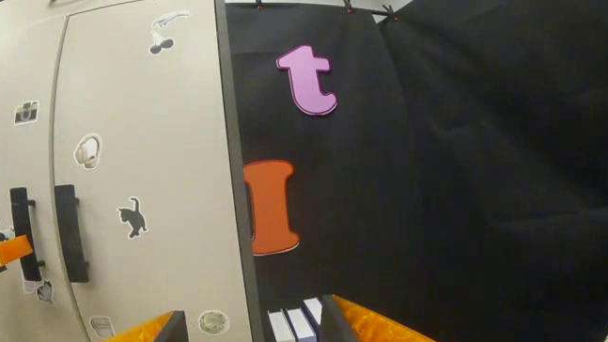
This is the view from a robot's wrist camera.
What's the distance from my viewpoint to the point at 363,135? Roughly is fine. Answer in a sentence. Along the camera's viewing axis, the point at 363,135 is 984 millimeters out.
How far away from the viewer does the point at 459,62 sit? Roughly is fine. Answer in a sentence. The camera depth at the point at 459,62 is 855 millimeters.
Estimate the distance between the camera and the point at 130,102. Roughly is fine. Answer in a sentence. The z-distance from the camera to the point at 130,102 is 342 millimeters.
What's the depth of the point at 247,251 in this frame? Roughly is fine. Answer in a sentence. The point at 247,251 sits 356 millimeters from the camera.
